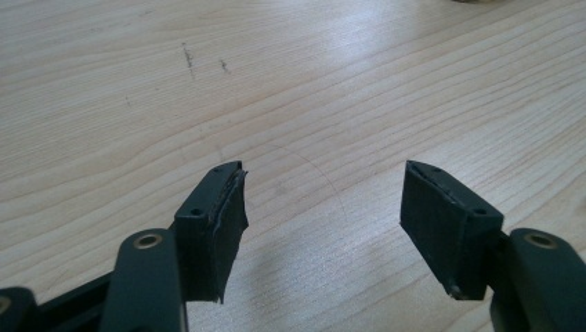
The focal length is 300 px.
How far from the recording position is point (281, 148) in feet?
0.52

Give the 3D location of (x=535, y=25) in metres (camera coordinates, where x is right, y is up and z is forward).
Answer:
(0.162, 0.094, 0.200)

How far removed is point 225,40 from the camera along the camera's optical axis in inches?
8.38

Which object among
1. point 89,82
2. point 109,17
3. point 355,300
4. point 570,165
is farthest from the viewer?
point 109,17

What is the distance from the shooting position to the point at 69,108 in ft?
0.62

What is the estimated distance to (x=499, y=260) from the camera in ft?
0.21

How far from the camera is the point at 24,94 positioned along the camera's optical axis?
198 millimetres

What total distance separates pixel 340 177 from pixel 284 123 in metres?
0.05

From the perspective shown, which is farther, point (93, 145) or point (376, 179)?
point (93, 145)

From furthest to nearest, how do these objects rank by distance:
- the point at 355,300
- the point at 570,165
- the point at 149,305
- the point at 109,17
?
1. the point at 109,17
2. the point at 570,165
3. the point at 355,300
4. the point at 149,305

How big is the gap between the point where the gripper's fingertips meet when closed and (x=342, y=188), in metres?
0.03

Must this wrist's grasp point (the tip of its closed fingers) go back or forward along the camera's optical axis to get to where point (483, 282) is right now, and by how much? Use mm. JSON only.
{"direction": "back", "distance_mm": 42}

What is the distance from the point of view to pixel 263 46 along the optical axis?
20.7 cm

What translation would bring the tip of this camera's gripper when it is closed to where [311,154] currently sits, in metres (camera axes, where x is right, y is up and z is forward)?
(0.000, 0.014, 0.042)

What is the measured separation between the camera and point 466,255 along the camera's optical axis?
7.0cm

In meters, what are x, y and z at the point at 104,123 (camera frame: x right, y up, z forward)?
(-0.113, 0.025, 0.178)

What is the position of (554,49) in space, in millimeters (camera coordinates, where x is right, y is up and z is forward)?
(164, 73, 186)

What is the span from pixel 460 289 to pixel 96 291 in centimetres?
8.3

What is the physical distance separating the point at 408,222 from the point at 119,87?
0.19m

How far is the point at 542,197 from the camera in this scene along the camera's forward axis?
0.14 metres

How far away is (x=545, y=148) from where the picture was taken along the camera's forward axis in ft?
0.49

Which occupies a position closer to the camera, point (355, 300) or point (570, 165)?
point (355, 300)

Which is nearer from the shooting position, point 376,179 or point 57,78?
point 376,179

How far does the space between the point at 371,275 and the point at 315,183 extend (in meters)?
0.05

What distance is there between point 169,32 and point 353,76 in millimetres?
143

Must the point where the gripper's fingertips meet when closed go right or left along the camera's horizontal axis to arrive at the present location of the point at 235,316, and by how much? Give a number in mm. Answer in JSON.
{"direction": "left", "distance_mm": 32}
